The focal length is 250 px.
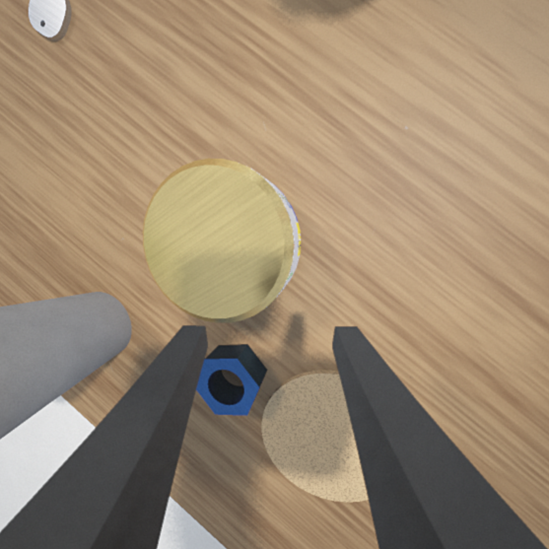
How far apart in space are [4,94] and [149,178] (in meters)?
0.130

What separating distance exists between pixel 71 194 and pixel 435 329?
25.8 centimetres

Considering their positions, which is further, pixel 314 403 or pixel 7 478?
pixel 7 478

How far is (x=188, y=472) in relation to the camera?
8.04 inches

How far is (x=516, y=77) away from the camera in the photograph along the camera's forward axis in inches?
4.58

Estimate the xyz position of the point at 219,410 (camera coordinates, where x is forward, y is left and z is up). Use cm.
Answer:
(16.2, 3.5, -8.7)

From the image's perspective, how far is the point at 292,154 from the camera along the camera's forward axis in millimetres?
144

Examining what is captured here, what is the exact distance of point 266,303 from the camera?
0.128 metres

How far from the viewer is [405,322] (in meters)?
0.146

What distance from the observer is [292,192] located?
0.485ft

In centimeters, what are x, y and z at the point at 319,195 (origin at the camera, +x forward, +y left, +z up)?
(14.5, -2.6, 4.5)

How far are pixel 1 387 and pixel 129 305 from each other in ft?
0.274

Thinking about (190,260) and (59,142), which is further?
(59,142)

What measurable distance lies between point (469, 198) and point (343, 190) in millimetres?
63

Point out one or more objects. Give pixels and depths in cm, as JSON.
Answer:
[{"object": "nut", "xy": [223, 389], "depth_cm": 17.1}, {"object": "coaster", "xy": [313, 437], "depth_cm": 16.8}, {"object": "can", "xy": [220, 240], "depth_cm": 12.6}, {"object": "cup", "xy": [53, 350], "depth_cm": 13.4}]

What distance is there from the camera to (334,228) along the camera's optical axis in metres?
0.146

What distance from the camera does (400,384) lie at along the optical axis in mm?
60
